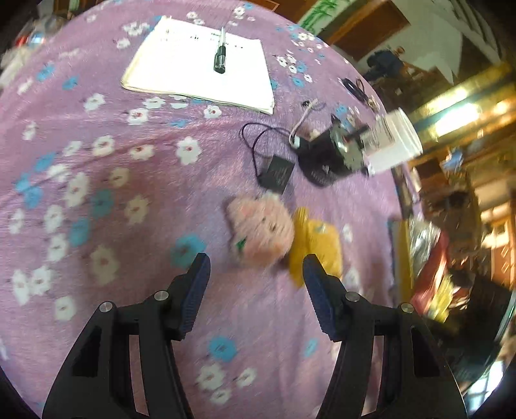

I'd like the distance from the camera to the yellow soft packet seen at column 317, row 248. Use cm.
15.6

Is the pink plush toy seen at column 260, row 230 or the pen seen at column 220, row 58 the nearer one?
pink plush toy

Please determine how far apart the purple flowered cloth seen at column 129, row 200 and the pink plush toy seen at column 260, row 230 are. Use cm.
10.0

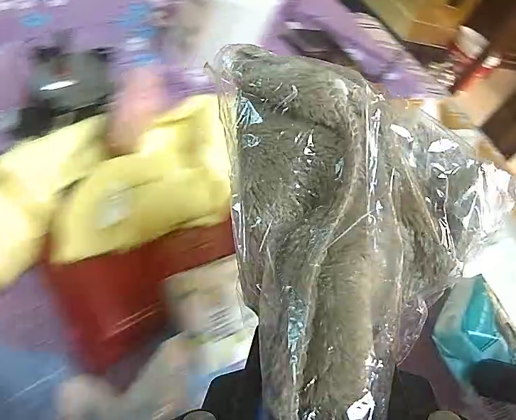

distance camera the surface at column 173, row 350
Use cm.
20.8

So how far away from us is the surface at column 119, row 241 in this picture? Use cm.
22.2

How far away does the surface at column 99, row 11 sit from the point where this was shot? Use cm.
39.7

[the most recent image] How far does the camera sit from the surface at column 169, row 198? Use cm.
23.4

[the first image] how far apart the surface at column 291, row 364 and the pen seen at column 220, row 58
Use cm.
35.3

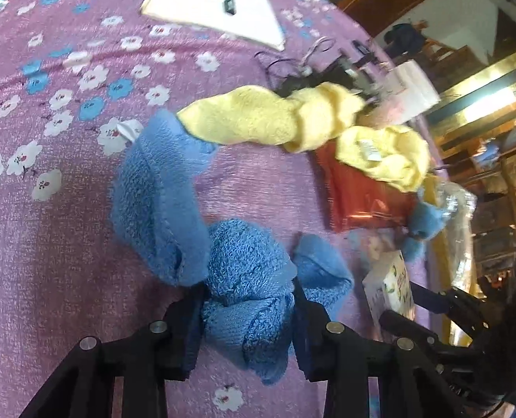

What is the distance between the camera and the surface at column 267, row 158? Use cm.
18.4

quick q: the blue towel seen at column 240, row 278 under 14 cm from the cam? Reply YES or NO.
YES

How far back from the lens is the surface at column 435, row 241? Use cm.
27.5

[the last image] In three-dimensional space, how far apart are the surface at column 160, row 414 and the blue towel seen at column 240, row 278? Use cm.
6.4

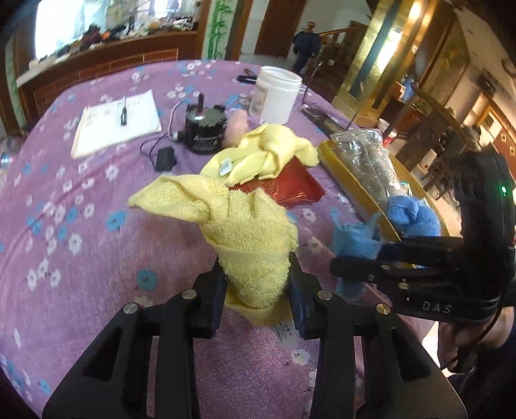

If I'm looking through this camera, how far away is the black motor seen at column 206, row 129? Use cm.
24.3

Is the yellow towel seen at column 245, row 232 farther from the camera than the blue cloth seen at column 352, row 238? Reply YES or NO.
NO

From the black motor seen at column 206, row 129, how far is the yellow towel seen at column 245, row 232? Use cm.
20.1

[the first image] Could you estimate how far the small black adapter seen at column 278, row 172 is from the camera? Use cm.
18.1

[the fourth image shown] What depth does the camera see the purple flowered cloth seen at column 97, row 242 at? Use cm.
16.9

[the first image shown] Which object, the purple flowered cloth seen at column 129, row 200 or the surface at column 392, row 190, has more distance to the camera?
surface at column 392, row 190

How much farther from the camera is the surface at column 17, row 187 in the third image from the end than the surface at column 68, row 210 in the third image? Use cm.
10.3

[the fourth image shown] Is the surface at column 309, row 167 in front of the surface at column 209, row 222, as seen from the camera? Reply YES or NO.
NO

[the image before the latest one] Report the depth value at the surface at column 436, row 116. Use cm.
163.4

